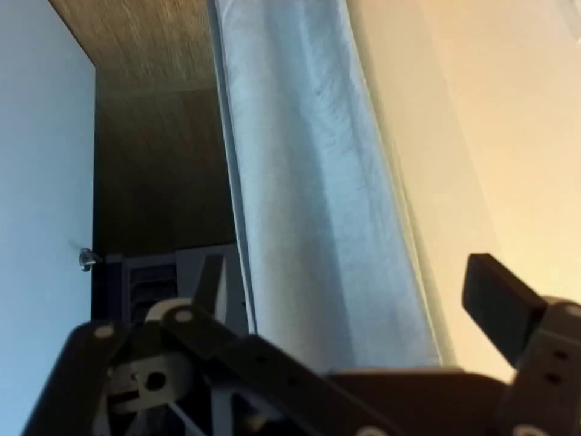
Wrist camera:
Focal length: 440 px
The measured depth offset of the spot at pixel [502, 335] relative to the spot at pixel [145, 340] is three centimetres.
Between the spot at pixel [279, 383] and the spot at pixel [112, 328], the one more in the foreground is the spot at pixel [279, 383].
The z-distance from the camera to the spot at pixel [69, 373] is nine centimetres.
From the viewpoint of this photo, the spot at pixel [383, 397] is nine centimetres away.
